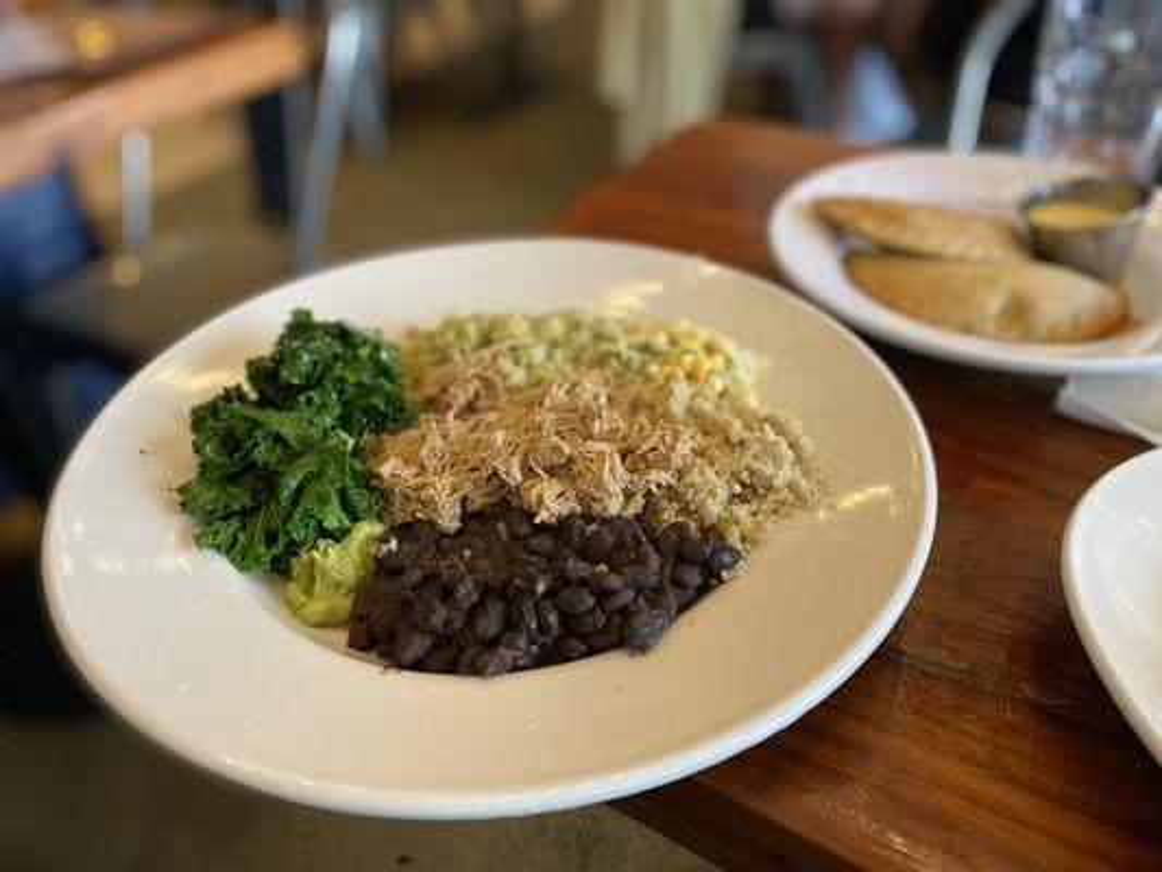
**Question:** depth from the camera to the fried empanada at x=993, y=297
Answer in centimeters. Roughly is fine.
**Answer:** 64 cm

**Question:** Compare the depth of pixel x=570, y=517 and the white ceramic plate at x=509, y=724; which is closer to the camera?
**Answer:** the white ceramic plate at x=509, y=724

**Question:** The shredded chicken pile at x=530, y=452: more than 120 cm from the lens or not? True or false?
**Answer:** false

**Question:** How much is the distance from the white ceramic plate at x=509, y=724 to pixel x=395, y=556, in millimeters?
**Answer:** 90 mm

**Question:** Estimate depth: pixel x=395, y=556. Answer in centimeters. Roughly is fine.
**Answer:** 52 cm

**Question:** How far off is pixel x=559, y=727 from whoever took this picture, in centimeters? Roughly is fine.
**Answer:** 45 cm

